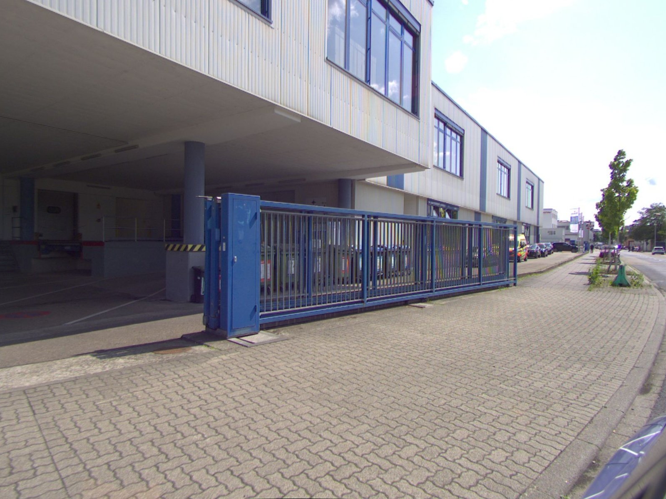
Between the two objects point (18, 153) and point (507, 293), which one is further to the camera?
point (18, 153)

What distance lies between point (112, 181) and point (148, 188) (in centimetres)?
297

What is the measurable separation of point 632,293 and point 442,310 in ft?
28.0

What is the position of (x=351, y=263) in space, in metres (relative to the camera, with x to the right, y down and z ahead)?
(0.36, 0.27, 8.19)

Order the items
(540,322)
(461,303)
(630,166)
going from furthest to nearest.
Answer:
(630,166) → (461,303) → (540,322)

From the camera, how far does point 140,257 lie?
682 inches

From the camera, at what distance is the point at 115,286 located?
534 inches

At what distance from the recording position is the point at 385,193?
800 inches

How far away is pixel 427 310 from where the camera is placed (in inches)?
351

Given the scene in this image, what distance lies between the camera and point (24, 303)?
1014 cm

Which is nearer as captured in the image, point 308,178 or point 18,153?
point 18,153

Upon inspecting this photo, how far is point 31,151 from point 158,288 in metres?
6.38

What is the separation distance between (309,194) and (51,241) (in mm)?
12323

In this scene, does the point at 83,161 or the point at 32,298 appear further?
the point at 83,161

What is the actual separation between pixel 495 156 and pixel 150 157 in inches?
1273

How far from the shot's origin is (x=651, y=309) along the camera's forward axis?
34.1 feet

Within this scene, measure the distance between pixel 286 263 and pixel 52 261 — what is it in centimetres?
1596

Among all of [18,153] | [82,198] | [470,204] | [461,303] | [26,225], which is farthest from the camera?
[470,204]

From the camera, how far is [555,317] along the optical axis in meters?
8.72

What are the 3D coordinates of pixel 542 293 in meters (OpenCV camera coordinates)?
(6.07, 1.24, 12.58)

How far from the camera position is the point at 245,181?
20.5 m

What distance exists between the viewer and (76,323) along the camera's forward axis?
7.41 m

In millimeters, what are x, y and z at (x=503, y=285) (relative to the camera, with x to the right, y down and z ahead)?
(5529, 1132, 13941)
